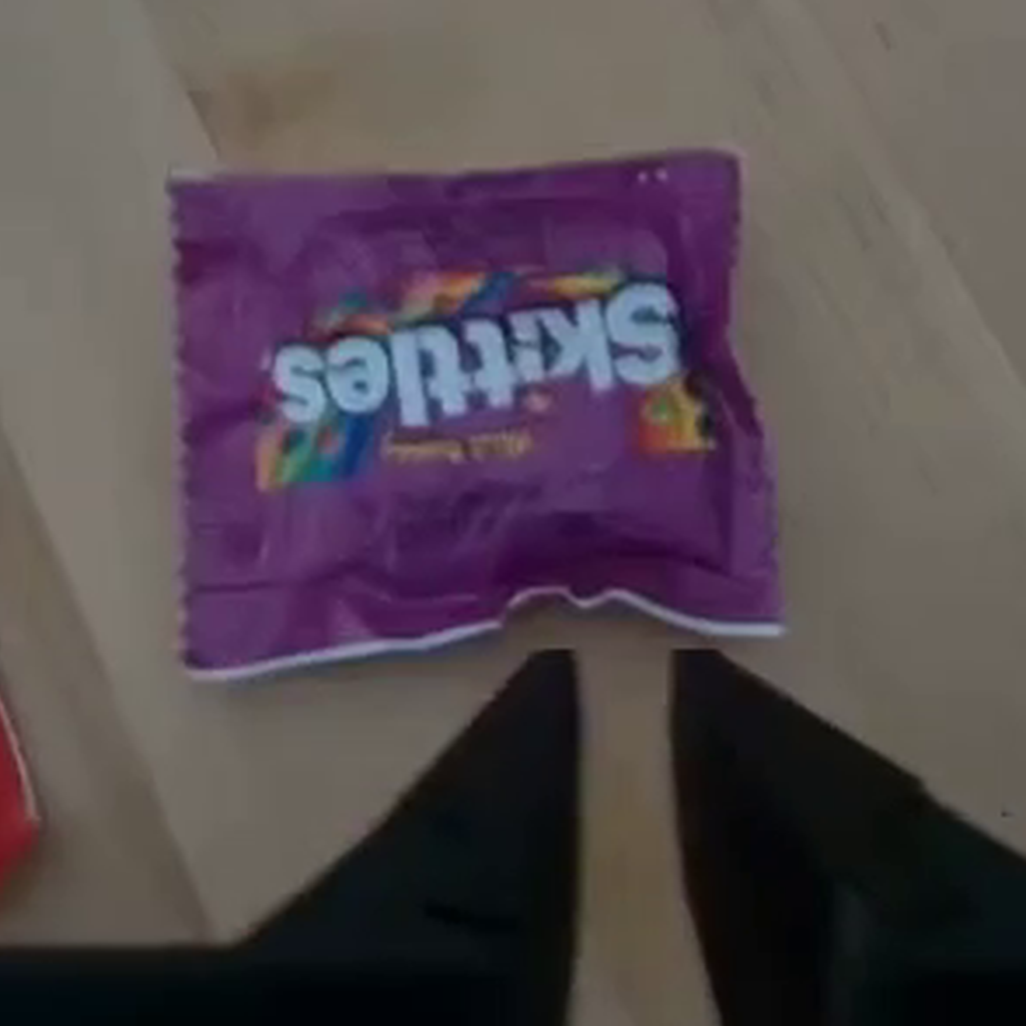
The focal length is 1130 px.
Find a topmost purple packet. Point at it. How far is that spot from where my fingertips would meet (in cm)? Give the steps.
Where the fingertips would meet: pixel (610, 702), depth ~ 11.0 cm
Topmost purple packet: pixel (472, 430), depth ~ 15.2 cm
Ahead = object depth - fingertip depth = 15.2 - 11.0 = 4.2 cm
Right of the fingertips ~ -1.5 cm
Down from the fingertips ~ -2.9 cm
Total distance = sqrt(ahead**2 + right**2 + down**2) = sqrt(4.2**2 + (-1.5)**2 + (-2.9)**2) = 5.3 cm
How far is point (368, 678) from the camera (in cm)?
15.9
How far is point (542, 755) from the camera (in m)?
0.081
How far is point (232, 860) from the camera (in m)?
0.154
